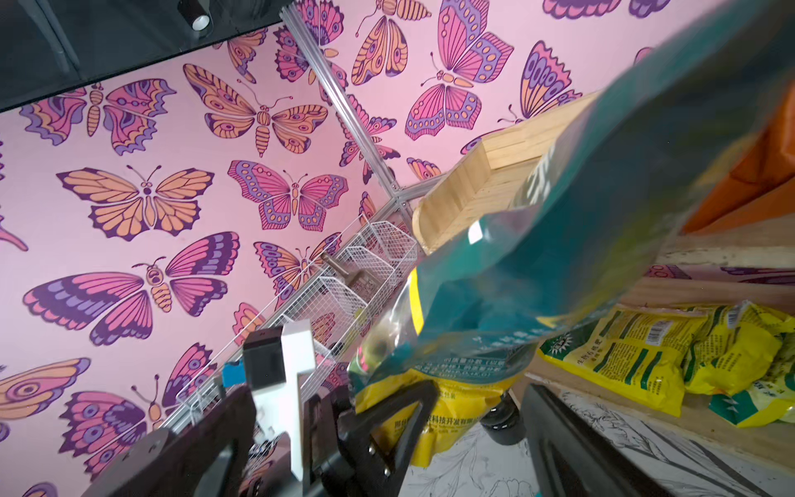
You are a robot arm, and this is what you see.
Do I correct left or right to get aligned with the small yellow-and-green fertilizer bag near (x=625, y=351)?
right
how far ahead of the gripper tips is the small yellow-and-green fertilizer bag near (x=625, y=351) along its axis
177 millimetres
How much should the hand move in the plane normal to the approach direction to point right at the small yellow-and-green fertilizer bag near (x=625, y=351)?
270 millimetres right, 161 millimetres down
